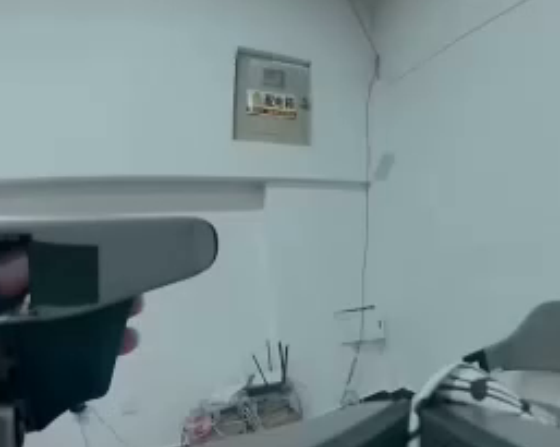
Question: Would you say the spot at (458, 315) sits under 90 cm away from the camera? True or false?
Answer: false

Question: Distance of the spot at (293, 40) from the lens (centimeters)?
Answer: It's 203 cm away.

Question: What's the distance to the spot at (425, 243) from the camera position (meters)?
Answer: 1.74 m or so.

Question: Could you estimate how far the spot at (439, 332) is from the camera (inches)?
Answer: It's roughly 64 in from the lens.

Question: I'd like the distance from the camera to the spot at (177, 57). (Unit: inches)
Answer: I'd say 73 in.

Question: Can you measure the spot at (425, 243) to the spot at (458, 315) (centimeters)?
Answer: That's roughly 46 cm.

